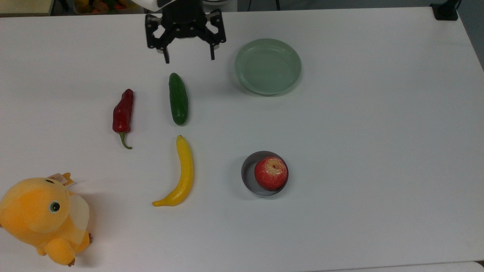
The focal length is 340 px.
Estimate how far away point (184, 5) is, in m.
0.557
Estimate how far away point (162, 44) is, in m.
0.651
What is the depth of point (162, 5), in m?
0.514
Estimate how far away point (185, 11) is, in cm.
56.7
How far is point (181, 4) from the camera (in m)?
0.553
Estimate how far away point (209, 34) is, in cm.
66.9
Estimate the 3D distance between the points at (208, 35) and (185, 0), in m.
0.102
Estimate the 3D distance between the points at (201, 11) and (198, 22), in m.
0.028
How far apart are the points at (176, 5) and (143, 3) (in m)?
0.066
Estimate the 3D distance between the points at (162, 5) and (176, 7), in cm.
4.8
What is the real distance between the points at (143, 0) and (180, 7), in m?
0.074
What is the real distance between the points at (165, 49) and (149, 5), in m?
0.166
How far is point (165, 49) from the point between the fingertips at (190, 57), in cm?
5.8
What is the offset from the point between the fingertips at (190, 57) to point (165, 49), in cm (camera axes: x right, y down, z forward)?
-4.2, -0.7, -3.9
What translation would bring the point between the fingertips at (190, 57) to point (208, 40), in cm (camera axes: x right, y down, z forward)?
4.3, -2.2, -4.7
